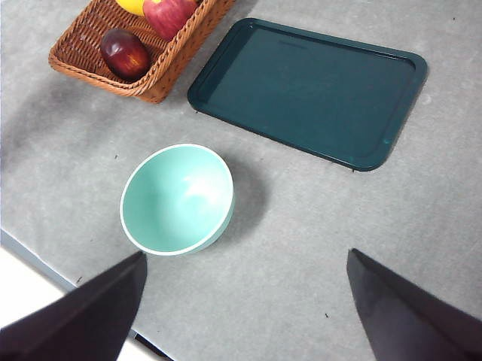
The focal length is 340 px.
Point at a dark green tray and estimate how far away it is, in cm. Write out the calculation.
Location: (309, 90)
Edges: (215, 50), (406, 119)
Size in the image = √((406 - 215)² + (119 - 50)²) = 203 px
Actual size ≈ 27.1 cm
Depth = focal length × actual size / size in the image = 340 × 27.1 / 203 = 45.4 cm
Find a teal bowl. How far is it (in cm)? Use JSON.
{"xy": [178, 198], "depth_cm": 40.0}
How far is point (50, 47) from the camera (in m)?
0.588
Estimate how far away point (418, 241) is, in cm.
32.2
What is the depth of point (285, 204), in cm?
36.8
